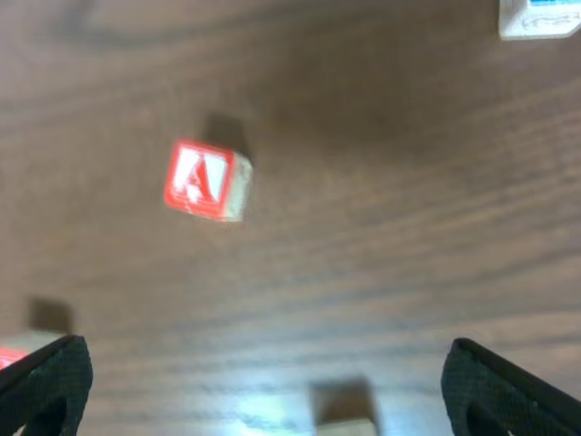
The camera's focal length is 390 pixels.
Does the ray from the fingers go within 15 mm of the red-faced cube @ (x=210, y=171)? No
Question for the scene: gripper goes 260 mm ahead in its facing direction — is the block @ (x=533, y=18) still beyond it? No
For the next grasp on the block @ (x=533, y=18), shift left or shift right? Right
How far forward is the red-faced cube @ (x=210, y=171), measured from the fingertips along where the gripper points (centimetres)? 9.7 cm
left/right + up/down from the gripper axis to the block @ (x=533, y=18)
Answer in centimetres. 11.1 cm right / 7.6 cm up
